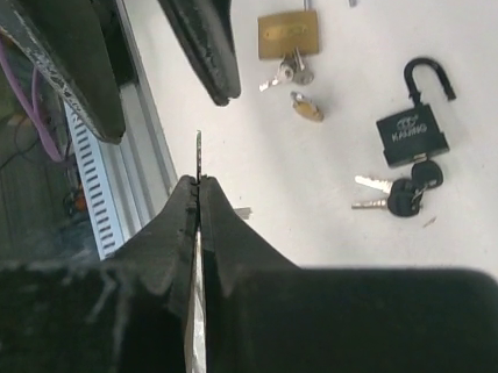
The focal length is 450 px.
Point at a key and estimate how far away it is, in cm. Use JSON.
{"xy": [426, 172], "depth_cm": 42.4}
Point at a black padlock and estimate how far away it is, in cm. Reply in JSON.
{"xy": [410, 133], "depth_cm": 43.1}
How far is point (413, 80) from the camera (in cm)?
45.7
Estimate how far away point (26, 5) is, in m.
0.128
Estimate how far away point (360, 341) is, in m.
0.031
